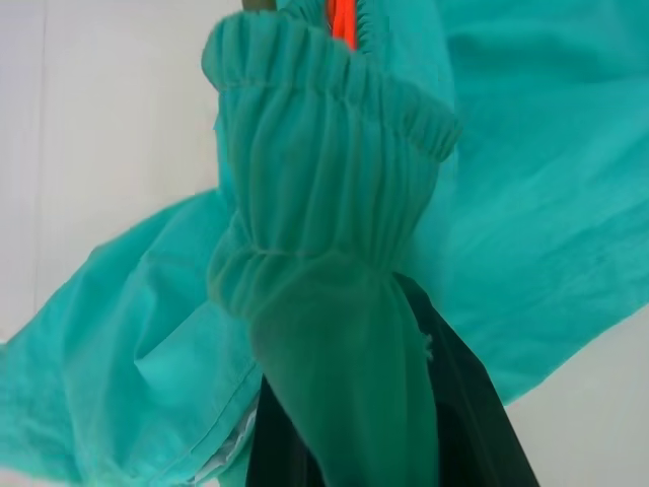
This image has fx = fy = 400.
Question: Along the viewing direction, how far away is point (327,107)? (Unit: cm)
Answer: 6.3 centimeters.

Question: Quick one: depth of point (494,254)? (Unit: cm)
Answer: 16.8 centimeters.

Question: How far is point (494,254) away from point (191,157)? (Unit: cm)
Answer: 17.2 centimeters.

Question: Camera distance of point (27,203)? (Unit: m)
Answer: 0.264 meters.

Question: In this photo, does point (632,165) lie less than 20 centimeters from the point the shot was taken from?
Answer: Yes.

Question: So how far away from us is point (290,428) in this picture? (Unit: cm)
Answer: 6.0 centimeters.

